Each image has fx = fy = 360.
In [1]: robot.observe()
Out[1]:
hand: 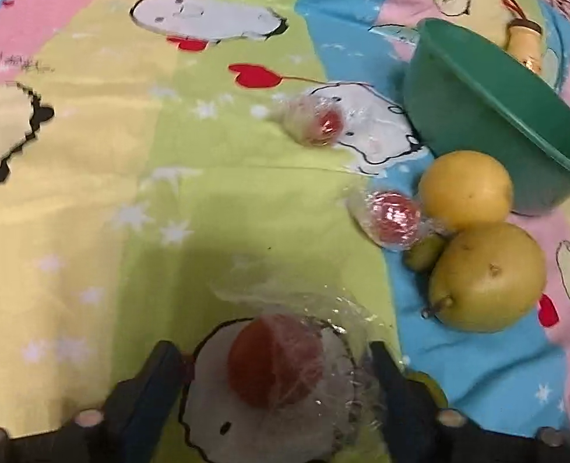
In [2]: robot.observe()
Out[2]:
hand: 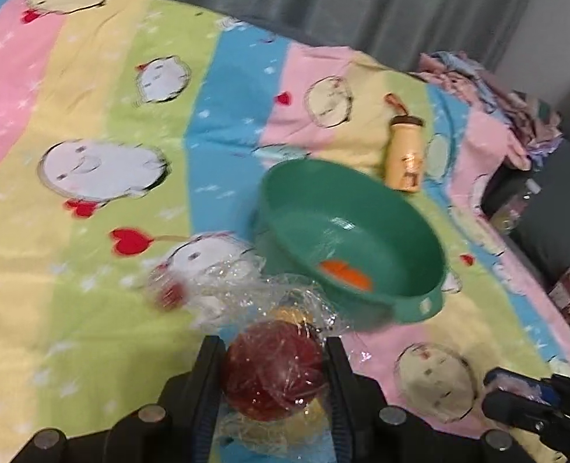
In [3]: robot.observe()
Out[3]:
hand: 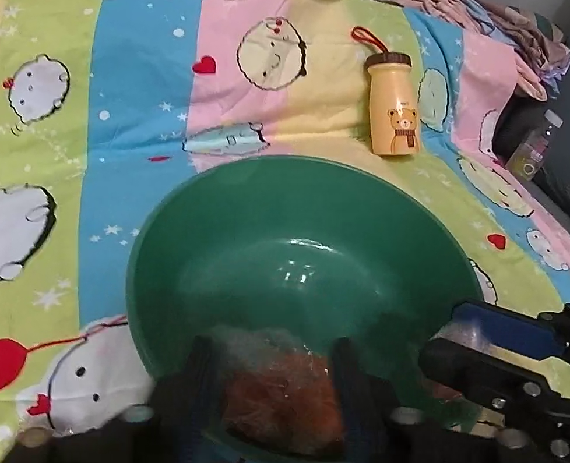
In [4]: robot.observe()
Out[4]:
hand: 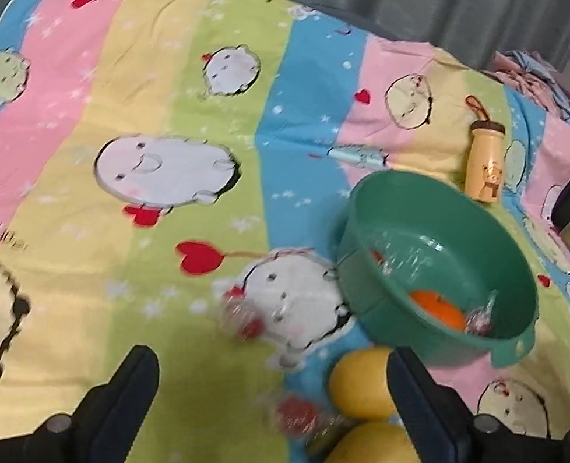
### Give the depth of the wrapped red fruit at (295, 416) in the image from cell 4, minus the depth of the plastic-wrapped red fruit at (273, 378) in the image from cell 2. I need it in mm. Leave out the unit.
103

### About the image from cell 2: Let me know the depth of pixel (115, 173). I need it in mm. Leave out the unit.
394

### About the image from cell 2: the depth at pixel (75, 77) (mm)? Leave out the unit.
425

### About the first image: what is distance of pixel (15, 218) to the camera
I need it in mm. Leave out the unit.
131

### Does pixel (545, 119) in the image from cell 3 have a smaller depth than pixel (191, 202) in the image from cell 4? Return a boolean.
False

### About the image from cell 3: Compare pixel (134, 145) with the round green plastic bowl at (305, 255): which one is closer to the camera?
round green plastic bowl at (305, 255)

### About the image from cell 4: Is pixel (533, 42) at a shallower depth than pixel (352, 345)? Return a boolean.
False

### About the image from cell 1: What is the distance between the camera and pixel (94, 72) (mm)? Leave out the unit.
212

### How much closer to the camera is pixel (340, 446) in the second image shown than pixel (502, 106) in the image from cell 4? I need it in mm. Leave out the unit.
504

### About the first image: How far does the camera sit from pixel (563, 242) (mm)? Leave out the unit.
249

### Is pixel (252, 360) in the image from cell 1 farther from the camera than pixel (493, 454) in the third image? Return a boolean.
True

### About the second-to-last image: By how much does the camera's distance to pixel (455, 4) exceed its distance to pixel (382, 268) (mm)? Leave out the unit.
260

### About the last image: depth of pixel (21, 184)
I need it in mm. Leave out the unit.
294

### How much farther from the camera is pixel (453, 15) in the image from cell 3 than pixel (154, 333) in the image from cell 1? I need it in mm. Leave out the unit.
413

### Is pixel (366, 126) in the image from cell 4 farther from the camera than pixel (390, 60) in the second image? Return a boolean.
False

